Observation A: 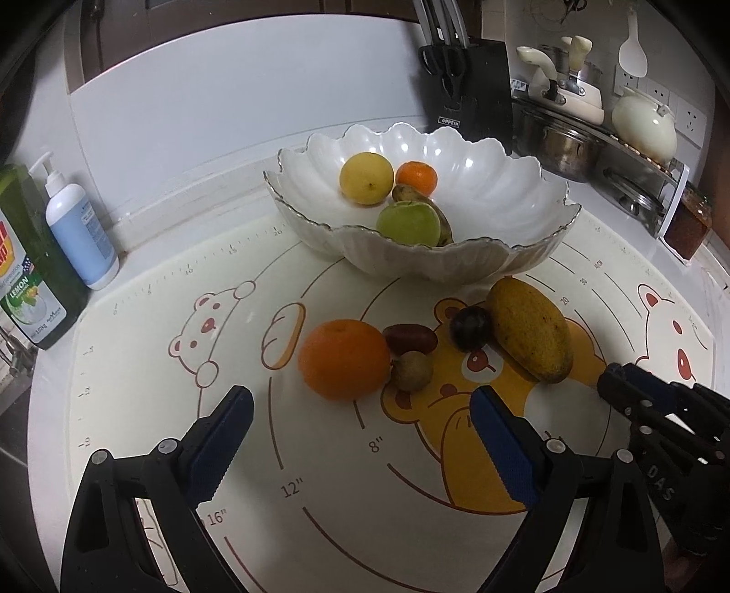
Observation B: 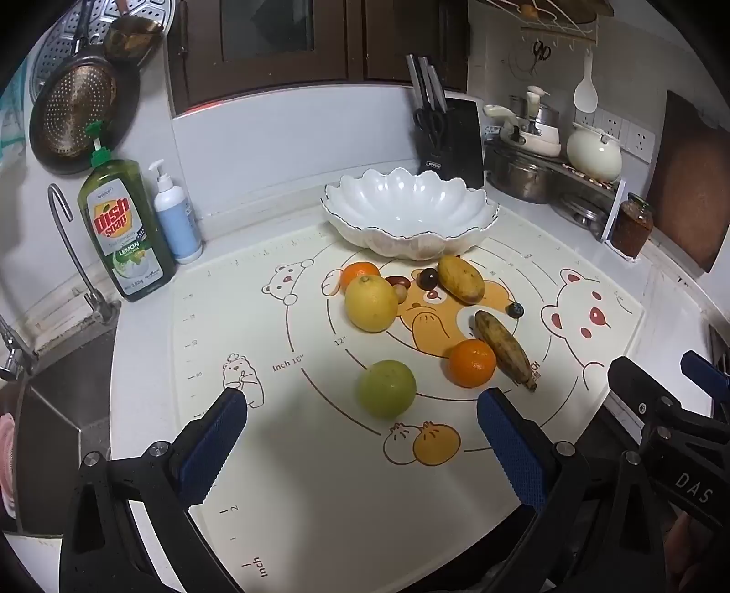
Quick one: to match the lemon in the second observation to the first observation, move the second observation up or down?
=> up
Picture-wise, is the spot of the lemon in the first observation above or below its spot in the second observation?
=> above
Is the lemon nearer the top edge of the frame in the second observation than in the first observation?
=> no
